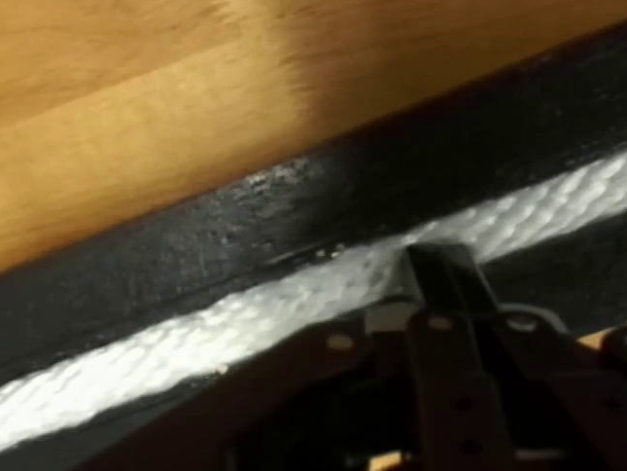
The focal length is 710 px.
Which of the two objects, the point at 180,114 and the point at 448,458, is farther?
the point at 180,114

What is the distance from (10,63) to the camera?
214 mm

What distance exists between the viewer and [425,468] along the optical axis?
0.084m

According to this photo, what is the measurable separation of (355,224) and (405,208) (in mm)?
13

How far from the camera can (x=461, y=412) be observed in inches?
3.75

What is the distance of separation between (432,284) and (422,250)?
0.019 metres

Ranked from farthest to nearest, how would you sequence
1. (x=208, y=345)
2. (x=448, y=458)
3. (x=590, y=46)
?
(x=208, y=345) > (x=590, y=46) > (x=448, y=458)

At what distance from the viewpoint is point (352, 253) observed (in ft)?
0.568

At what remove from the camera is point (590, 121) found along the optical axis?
16.0 centimetres

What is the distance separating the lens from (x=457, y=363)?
111 mm

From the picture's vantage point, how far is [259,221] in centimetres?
17.3

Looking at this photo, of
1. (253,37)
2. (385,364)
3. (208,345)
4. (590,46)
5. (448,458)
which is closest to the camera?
(448,458)

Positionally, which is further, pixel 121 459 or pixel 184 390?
pixel 184 390

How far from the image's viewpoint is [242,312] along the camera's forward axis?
180 mm

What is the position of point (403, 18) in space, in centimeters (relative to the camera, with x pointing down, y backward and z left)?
(-6.2, -20.3, -2.6)

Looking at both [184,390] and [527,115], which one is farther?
[184,390]

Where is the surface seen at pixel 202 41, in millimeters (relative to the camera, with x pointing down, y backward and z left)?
(-57, -208, 33)

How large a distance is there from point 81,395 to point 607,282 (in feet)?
0.449

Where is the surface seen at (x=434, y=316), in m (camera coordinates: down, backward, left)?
(0.015, -0.129, -0.022)

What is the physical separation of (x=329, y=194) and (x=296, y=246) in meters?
0.015

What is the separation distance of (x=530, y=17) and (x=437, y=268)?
9.0 centimetres

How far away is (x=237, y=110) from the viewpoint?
21.5 cm

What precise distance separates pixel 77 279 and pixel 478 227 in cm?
10.1
